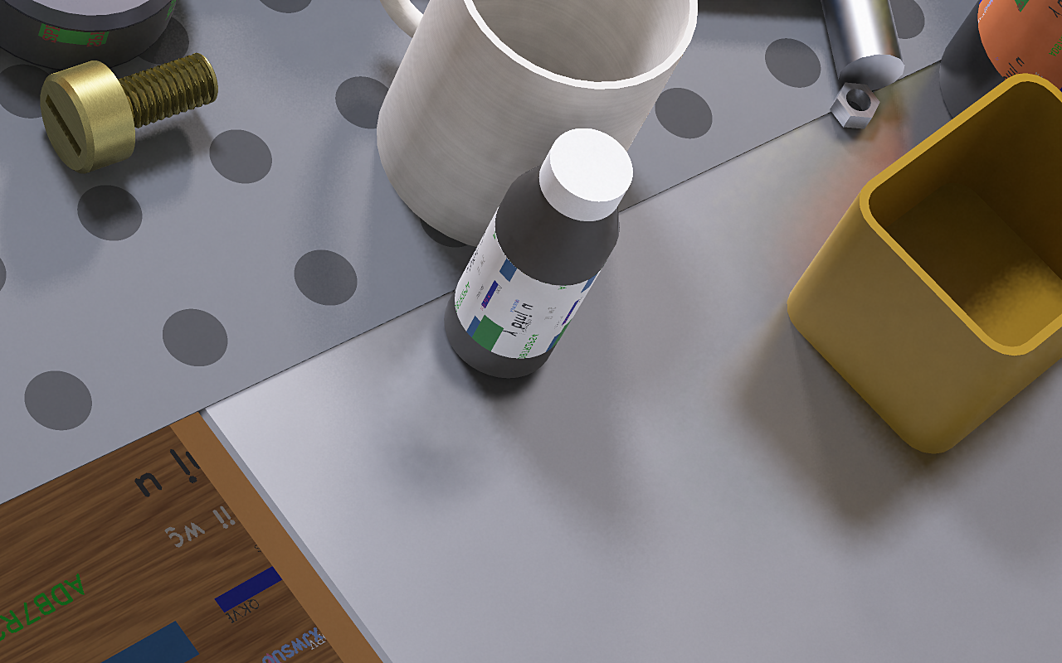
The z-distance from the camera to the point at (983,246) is 1.37 metres.
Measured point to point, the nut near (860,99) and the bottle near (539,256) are 0.23 metres apart.
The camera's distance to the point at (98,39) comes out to 1.27 metres.
